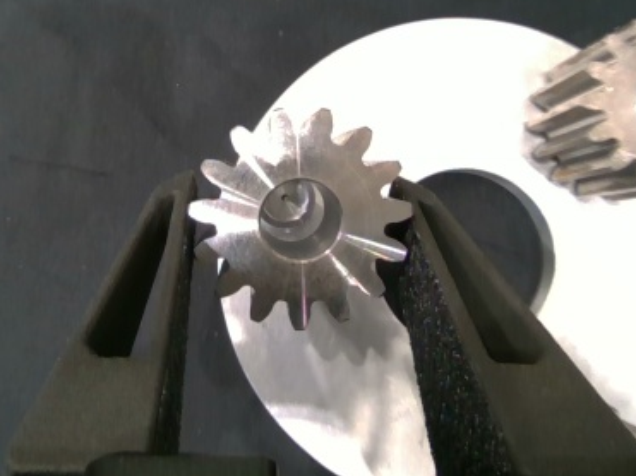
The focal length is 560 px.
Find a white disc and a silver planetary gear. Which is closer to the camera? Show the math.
White disc: pixel (434, 81), depth: about 15.7 cm
Silver planetary gear: pixel (300, 213), depth: about 11.0 cm
Comparison: 11.0 < 15.7
Answer: silver planetary gear
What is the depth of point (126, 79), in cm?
16.7
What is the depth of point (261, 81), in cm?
16.7
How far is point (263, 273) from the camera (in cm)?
10.3
